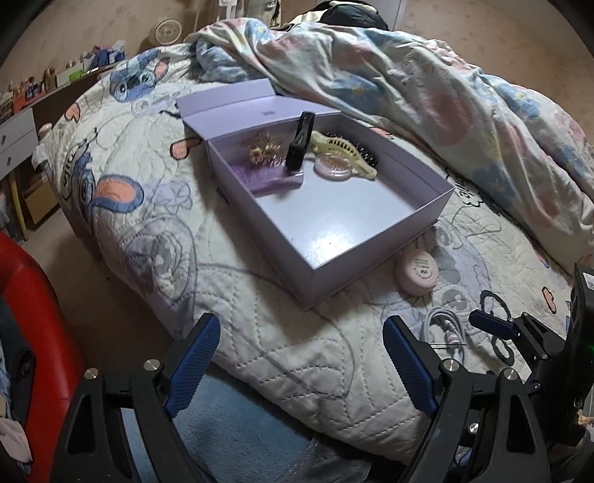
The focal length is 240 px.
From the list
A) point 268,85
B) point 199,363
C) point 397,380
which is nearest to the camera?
point 199,363

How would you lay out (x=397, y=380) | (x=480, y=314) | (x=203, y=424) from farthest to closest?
(x=480, y=314) > (x=397, y=380) > (x=203, y=424)

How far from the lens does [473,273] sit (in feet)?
0.82

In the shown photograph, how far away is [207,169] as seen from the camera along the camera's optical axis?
0.29 metres

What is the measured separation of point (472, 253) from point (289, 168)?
28.5 centimetres

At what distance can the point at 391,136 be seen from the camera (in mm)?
442

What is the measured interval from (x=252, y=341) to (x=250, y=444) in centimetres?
8.6

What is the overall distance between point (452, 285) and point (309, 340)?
0.18 metres

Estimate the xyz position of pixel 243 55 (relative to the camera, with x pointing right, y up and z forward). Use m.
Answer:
(-0.162, 0.568, 0.536)

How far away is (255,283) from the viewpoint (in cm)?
19.2

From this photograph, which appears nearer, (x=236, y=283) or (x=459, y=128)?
(x=236, y=283)

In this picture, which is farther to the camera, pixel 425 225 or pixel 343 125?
pixel 343 125

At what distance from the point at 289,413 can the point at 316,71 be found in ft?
2.18

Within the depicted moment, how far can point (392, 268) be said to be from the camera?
23.3 cm

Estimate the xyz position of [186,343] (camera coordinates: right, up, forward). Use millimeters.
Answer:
(-46, -42, 84)

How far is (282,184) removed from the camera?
0.28 meters

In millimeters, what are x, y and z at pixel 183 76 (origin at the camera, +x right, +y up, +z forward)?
(-383, 563, 581)

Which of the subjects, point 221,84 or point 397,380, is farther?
point 221,84

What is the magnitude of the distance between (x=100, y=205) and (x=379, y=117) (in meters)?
0.55

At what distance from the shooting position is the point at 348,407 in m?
0.14

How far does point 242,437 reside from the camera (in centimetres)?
12.8

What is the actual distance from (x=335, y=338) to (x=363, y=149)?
272 millimetres

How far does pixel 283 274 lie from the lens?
7.71 inches
